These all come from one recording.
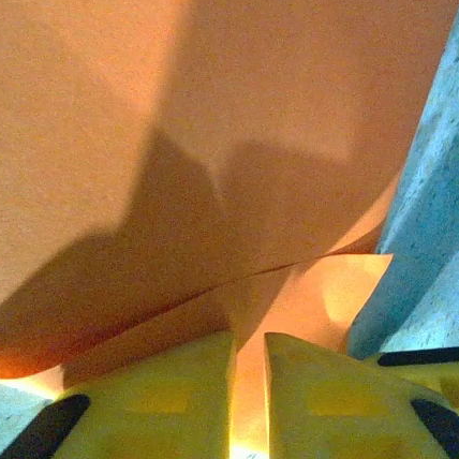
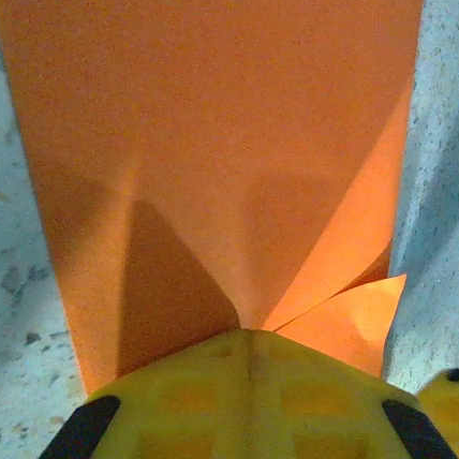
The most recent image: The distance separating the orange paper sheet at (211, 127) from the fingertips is 5 centimeters.
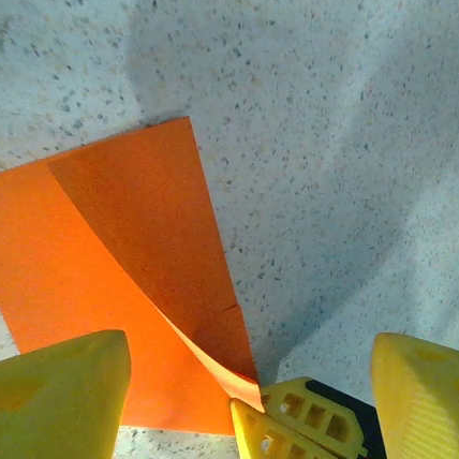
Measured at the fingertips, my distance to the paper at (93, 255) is 10 centimeters.
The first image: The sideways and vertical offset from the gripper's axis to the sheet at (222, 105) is 0 centimeters left and 6 centimeters up.
